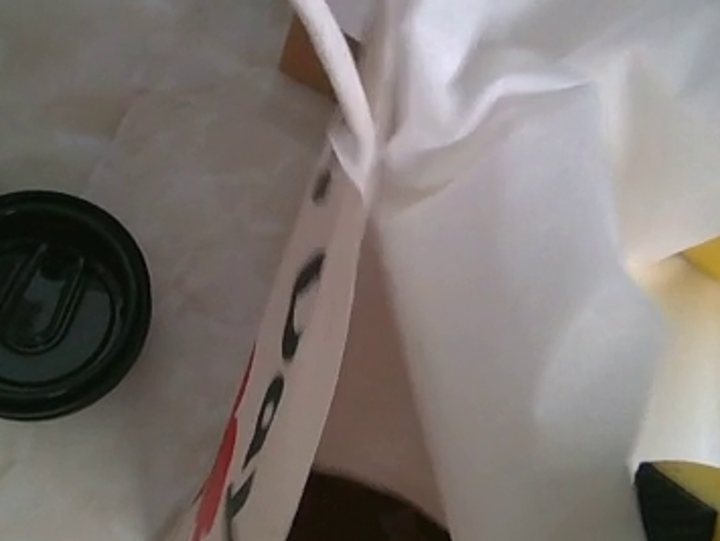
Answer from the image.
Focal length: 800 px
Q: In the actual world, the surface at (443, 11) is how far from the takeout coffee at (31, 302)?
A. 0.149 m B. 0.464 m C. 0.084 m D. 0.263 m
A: D.
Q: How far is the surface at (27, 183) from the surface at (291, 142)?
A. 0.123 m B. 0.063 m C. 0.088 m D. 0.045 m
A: A.
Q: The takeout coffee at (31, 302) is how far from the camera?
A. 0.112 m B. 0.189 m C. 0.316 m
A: C.
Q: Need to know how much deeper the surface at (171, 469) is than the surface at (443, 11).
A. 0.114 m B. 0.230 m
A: B.
